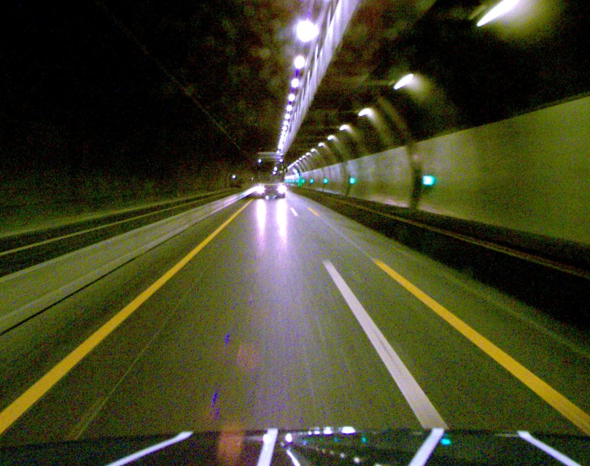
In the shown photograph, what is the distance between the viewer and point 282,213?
919 inches

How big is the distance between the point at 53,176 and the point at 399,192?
56.1 feet

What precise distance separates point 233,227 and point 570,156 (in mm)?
10448

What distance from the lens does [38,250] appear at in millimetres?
12395

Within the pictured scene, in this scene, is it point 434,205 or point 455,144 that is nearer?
point 455,144

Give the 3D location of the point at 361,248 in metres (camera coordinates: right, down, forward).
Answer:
(1.48, 0.33, 11.47)

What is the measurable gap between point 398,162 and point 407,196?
8.05ft

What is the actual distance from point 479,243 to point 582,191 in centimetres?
238

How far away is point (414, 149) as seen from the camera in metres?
22.5

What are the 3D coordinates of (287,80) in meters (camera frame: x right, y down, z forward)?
(-0.55, -9.34, 29.20)

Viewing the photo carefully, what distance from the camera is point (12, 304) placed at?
5322 millimetres

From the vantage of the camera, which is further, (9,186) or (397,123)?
(397,123)

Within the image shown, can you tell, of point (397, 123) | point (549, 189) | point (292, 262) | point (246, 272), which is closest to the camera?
point (246, 272)

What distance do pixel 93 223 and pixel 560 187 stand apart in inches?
680

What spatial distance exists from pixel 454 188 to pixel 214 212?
1065 cm

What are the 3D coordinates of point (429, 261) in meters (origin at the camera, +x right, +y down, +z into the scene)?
(2.54, 0.51, 9.63)

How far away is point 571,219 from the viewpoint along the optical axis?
10920 millimetres

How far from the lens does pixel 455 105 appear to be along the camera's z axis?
51.2ft

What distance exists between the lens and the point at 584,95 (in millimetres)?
9748

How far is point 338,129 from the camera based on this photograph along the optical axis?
36.0 metres

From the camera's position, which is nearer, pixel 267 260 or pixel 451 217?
pixel 267 260

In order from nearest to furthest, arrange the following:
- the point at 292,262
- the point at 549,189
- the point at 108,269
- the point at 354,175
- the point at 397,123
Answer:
the point at 108,269 < the point at 292,262 < the point at 549,189 < the point at 397,123 < the point at 354,175

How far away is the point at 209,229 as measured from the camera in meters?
16.8
